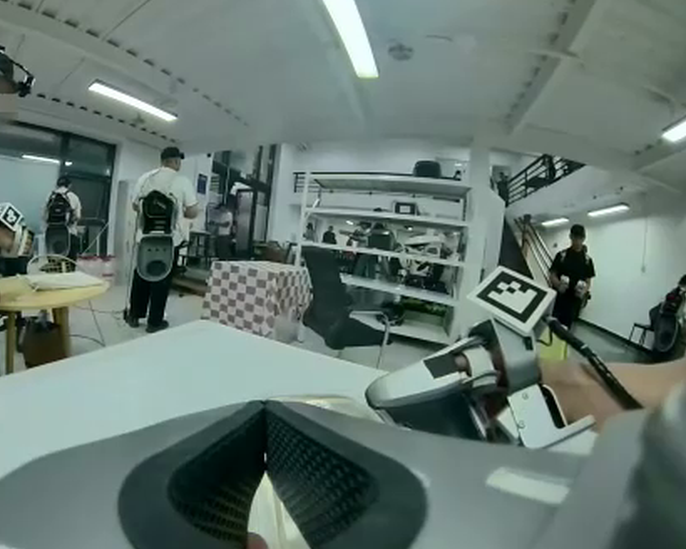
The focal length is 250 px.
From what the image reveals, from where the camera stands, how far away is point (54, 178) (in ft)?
7.221

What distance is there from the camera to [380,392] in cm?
21.1

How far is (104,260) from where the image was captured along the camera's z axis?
2891 millimetres

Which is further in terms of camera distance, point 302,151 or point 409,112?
point 302,151

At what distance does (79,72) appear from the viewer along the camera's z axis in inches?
56.62

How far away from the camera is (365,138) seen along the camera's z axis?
3.650m

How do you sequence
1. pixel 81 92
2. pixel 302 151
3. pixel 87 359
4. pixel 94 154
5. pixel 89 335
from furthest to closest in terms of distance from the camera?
pixel 302 151, pixel 94 154, pixel 81 92, pixel 89 335, pixel 87 359

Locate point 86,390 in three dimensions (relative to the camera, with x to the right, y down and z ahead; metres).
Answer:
(-0.284, 0.141, 0.175)

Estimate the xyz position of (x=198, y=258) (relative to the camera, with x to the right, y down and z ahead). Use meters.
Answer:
(-3.356, -0.395, 5.234)

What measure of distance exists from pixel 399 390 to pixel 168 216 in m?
2.304

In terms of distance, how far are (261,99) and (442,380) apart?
3898 millimetres

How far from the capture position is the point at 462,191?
3018mm

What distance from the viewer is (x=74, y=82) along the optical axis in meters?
1.551

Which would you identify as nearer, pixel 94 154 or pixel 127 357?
pixel 127 357

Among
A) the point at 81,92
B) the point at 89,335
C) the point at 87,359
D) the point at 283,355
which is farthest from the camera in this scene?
the point at 81,92

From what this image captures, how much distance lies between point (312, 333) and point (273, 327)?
112.1 centimetres

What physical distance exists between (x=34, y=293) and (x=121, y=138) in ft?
14.764

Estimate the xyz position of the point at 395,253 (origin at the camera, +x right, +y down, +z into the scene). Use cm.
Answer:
(59.2, -23.2, 290.3)

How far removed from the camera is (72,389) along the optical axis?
16.5cm

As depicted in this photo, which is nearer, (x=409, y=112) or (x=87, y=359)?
(x=87, y=359)

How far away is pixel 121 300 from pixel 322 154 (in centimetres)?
588.7

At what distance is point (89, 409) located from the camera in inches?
6.19

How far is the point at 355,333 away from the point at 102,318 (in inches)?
102.19
